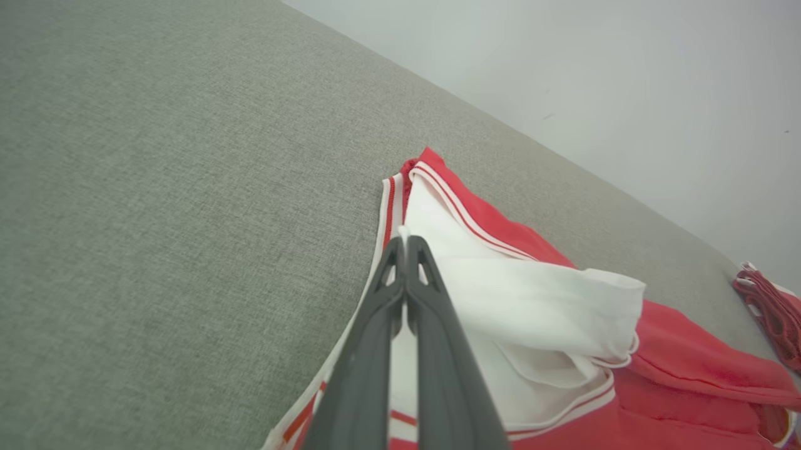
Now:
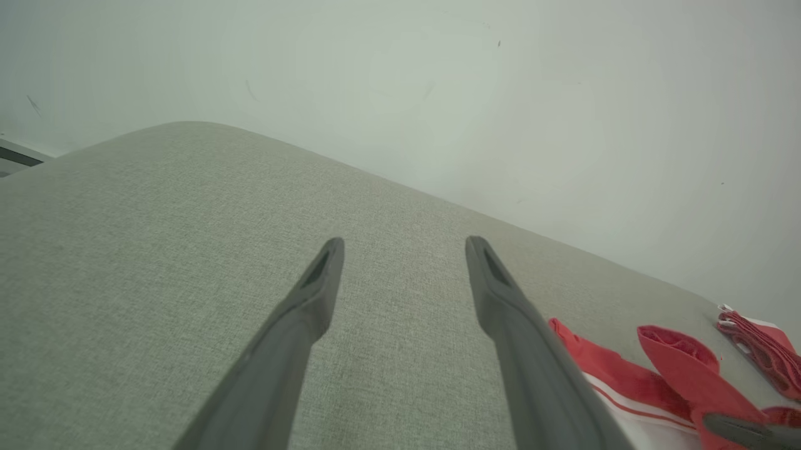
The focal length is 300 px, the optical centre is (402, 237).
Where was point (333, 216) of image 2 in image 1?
[310, 81]
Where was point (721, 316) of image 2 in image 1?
[740, 274]
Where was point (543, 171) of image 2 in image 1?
[584, 83]
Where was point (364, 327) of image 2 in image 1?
[319, 208]
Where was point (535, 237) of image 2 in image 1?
[556, 155]
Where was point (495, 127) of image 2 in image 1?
[538, 15]
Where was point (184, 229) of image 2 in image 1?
[111, 65]
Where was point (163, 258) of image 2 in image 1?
[76, 93]
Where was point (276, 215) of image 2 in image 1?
[234, 68]
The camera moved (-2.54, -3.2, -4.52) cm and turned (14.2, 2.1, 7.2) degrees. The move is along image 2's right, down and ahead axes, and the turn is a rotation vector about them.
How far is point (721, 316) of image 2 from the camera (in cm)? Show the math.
Match in image 1: (740, 274)
Lens distortion: too large to triangulate
Depth ≈ 43.3 cm
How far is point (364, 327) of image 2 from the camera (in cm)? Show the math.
Match in image 1: (319, 208)
Lens distortion: small
Without the rotation = (319, 208) rotated by (-14.2, -2.1, -7.2) degrees = (308, 294)
Shift in x = 308 − 364 = -56 px
Pixels from centre = 308 − 402 = -94 px
Depth = (focal length × move right − pixels from centre × move ahead) / shift = (300 × (-2.54) − (-94) × (-4.52)) / (-56) = (-762 − 424.88) / (-56) = -1186.88 / (-56) = 21.2 cm
